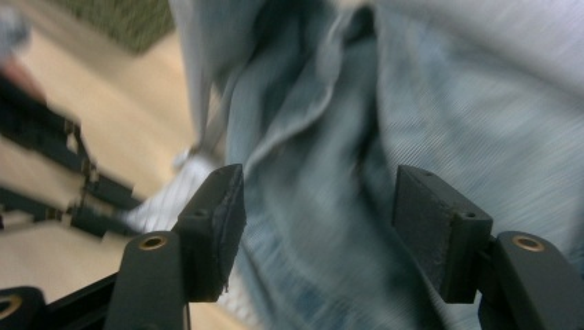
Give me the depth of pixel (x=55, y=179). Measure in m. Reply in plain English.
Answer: From where the picture was taken, pixel (x=55, y=179) is about 0.216 m away.
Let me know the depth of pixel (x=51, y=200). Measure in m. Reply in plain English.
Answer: Pixel (x=51, y=200) is at a depth of 0.209 m.
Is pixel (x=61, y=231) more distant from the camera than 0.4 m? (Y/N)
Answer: N
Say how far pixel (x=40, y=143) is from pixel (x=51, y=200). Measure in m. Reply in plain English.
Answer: The distance from pixel (x=40, y=143) to pixel (x=51, y=200) is 0.079 m.
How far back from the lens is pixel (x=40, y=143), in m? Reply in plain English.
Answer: Pixel (x=40, y=143) sits 0.152 m from the camera.
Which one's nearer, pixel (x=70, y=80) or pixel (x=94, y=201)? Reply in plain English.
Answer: Looking at pixel (x=70, y=80) and pixel (x=94, y=201), what sits nearer the lens is pixel (x=94, y=201).
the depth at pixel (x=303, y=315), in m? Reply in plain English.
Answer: The depth of pixel (x=303, y=315) is 0.155 m.
